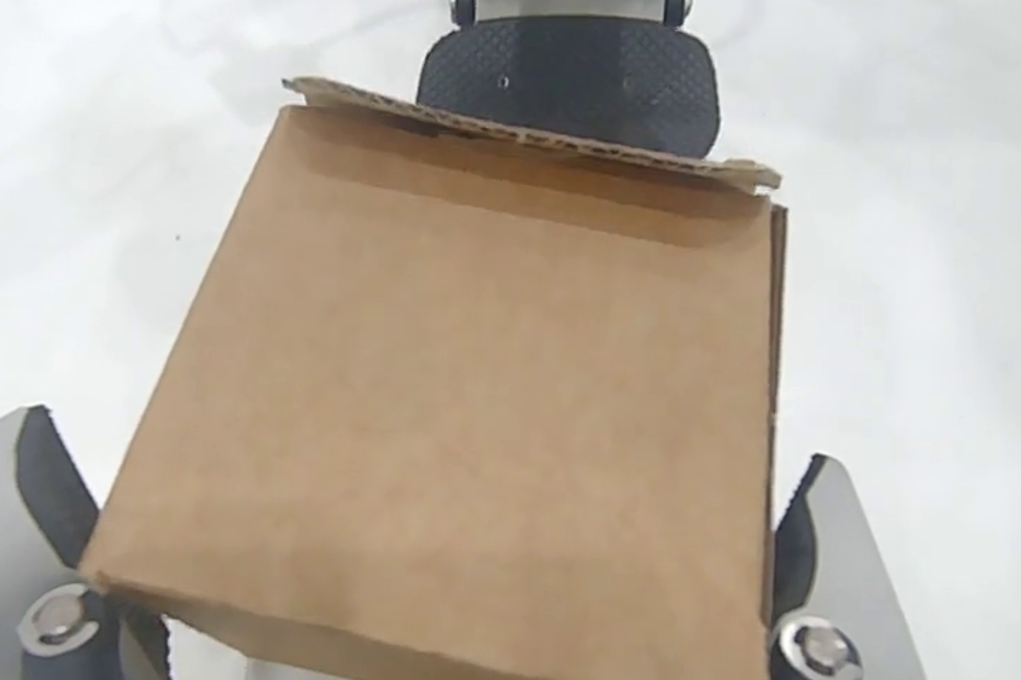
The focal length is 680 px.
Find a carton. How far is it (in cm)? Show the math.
Location: (471, 436)
Edges: (170, 350), (774, 469)
Apparent size = √((774 − 170)² + (469 − 350)²) = 616 px
Physical size ≈ 8.5 cm
Distance = focal length × physical size ÷ apparent size = 680 × 8.5 ÷ 616 = 9.4 cm
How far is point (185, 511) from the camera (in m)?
0.084
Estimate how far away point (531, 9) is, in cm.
15.8
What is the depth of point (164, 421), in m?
0.090
